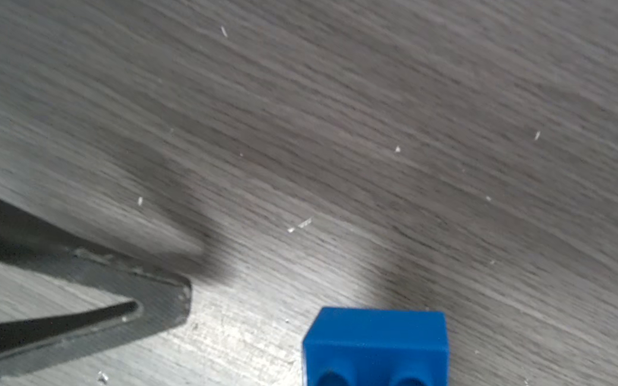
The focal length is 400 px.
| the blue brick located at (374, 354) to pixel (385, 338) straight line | 0.4 centimetres |
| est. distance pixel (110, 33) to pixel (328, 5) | 7.4 centimetres |
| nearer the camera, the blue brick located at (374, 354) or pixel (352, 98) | The blue brick located at (374, 354) |
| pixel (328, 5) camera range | 13.1 centimetres |
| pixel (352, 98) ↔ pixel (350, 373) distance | 8.3 centimetres |
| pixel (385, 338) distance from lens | 7.9 centimetres |
